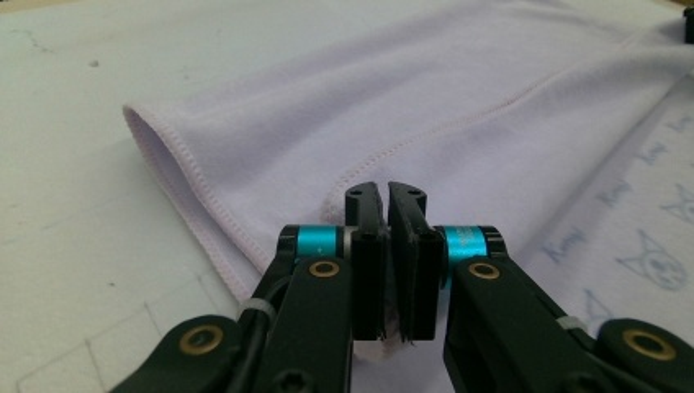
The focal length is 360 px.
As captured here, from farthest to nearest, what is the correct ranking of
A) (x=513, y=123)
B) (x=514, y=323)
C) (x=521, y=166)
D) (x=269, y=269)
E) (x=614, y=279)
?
(x=513, y=123) > (x=521, y=166) > (x=614, y=279) > (x=269, y=269) > (x=514, y=323)

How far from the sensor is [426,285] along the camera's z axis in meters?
0.080

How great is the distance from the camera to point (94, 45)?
9.19 inches

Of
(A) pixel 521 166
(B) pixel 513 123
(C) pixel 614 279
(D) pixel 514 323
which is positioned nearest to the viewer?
(D) pixel 514 323

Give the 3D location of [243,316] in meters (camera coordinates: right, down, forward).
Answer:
(-0.019, 0.022, 0.064)

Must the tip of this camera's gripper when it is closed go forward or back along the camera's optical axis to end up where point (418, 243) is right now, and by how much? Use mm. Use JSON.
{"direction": "back", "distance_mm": 35}

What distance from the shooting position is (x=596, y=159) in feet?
0.646

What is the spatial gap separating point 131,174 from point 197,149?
0.136ft

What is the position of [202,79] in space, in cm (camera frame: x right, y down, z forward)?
(-9.1, -7.3, 22.1)

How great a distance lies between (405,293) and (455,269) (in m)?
0.017

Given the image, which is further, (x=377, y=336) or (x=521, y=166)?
(x=521, y=166)

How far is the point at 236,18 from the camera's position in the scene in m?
0.276

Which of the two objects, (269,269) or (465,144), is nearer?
(269,269)

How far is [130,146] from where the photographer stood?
0.179 metres

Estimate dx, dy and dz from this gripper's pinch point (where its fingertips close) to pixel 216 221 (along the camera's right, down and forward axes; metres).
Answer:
(-0.062, 0.003, 0.030)

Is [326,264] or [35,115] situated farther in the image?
[35,115]

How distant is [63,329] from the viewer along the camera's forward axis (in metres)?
0.122

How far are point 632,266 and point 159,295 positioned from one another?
205 mm

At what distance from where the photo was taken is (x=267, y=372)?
4.8 centimetres

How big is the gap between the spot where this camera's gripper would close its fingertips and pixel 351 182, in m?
0.052

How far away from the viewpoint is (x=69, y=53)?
22.6 centimetres

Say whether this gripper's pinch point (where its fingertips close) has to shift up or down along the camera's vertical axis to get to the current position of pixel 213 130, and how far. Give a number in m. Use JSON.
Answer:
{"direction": "up", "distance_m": 0.038}

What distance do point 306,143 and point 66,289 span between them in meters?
0.117

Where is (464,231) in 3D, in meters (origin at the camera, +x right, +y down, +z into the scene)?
(0.028, 0.008, 0.085)

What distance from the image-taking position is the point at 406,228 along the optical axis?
0.275 feet

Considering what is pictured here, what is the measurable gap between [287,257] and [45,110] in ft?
0.633

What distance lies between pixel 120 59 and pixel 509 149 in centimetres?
24.4
